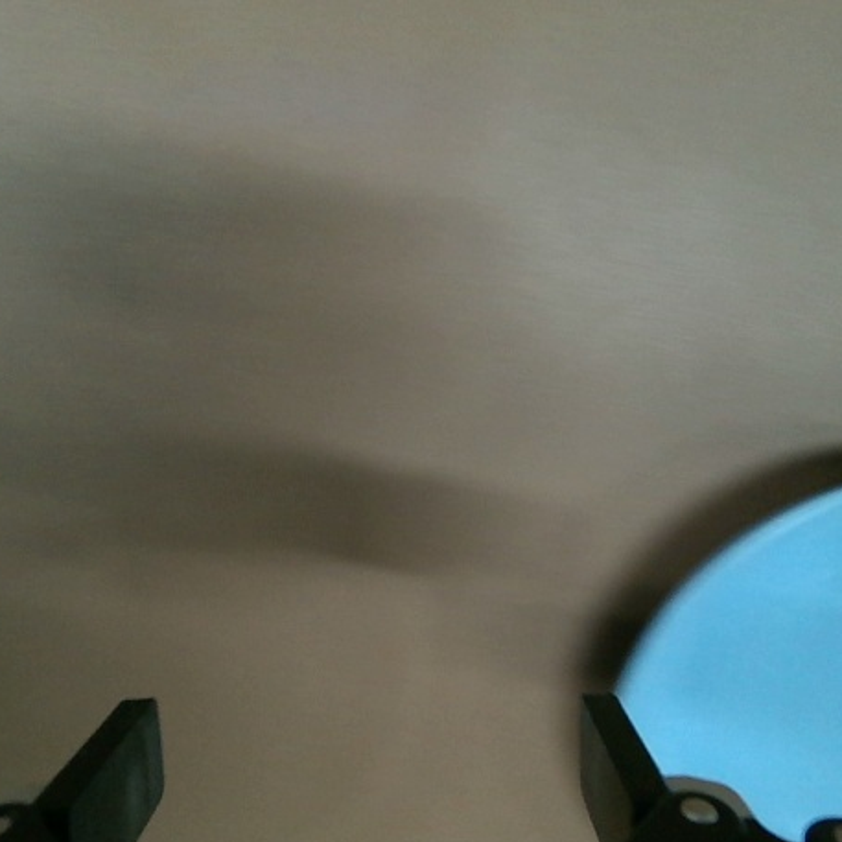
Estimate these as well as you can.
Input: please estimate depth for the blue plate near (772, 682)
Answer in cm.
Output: 25 cm
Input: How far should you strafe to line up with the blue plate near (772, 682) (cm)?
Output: right 13 cm
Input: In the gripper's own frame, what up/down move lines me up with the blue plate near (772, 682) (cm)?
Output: down 3 cm
